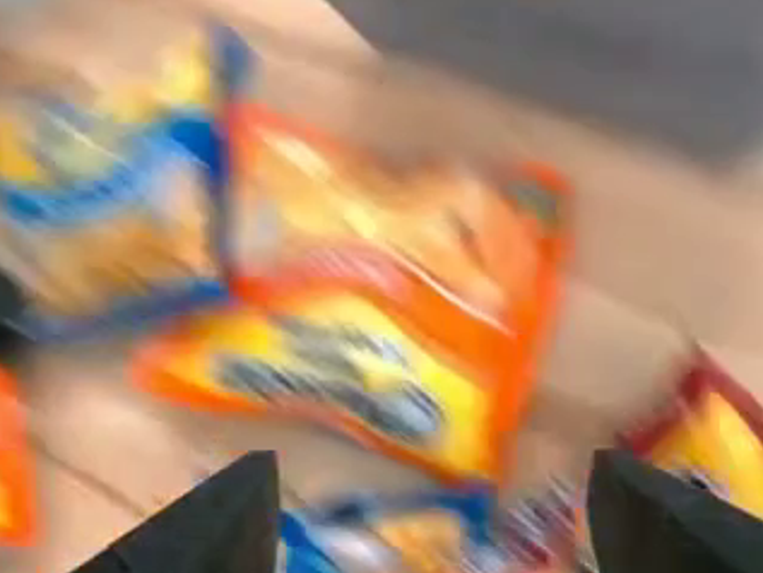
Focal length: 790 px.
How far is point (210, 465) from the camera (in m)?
0.322
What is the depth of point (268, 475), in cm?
9.7
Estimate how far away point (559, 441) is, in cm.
27.4
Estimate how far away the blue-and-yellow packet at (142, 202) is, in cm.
33.8
